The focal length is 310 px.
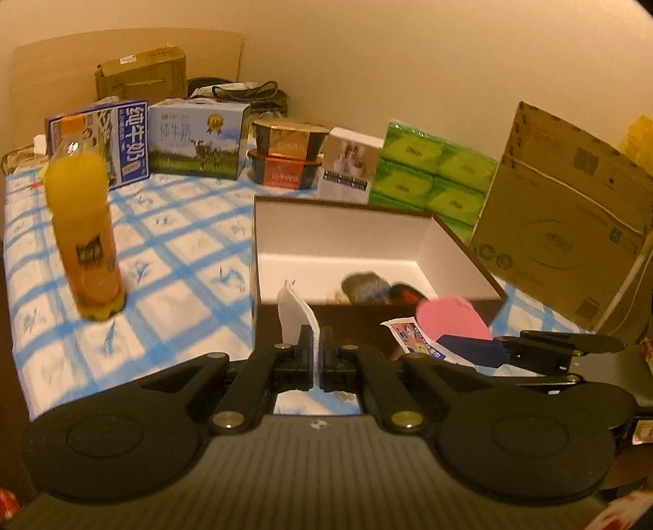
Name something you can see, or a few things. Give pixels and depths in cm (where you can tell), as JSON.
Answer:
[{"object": "blue-checked tablecloth", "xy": [180, 253], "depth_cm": 49.8}, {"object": "orange juice bottle", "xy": [84, 237], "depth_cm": 28.0}, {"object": "large cardboard carton", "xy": [567, 228], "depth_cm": 47.9}, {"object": "open brown box", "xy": [339, 220], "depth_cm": 52.2}, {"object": "white cloth", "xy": [295, 312]}]

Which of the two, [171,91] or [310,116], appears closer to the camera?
[171,91]

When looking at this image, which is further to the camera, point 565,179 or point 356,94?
point 356,94

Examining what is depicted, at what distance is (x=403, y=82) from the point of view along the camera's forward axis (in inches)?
42.15

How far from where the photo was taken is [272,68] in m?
1.424

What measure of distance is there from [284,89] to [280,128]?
0.914 metres

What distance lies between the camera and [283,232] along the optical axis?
0.516 metres

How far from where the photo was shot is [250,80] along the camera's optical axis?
1.546 metres

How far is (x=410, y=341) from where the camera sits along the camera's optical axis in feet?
0.660

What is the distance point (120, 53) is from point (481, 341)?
1.623 meters

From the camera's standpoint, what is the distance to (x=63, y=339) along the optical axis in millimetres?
292

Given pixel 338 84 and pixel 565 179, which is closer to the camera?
pixel 565 179

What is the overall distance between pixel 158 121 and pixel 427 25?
41.36 inches

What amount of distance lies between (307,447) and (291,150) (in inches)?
30.38

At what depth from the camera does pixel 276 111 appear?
1.307 m

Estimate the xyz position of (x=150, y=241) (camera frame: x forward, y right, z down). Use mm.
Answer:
(508, -313, -29)

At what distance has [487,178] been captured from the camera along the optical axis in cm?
58.5

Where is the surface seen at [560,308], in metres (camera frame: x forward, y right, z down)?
(0.537, 0.566, 0.118)
